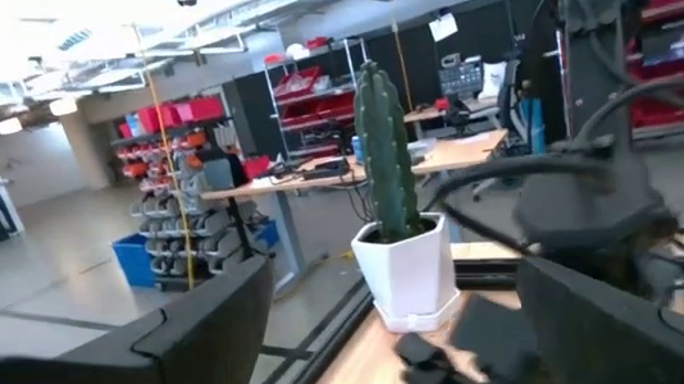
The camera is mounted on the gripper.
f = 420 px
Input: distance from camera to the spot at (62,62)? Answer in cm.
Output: around 498.5 cm
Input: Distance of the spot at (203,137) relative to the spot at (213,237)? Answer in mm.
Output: around 691 mm
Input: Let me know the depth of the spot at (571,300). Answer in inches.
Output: around 3.2 in
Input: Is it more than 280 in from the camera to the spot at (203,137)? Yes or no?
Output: no
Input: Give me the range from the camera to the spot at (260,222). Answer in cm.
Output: around 339.5 cm
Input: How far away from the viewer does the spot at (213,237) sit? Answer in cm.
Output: around 293.5 cm
